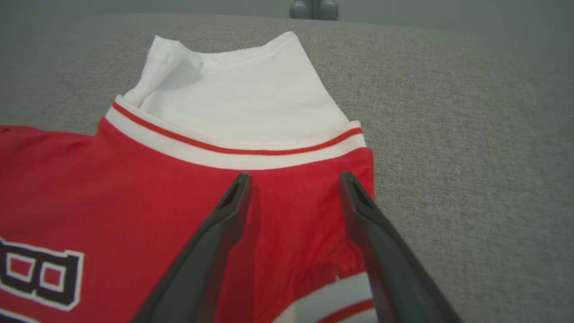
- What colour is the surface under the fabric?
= Grey
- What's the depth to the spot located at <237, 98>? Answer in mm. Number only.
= 155
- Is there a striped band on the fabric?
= Yes, there is one
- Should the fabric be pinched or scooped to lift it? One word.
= Pinched
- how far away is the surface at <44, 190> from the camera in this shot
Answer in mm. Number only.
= 124
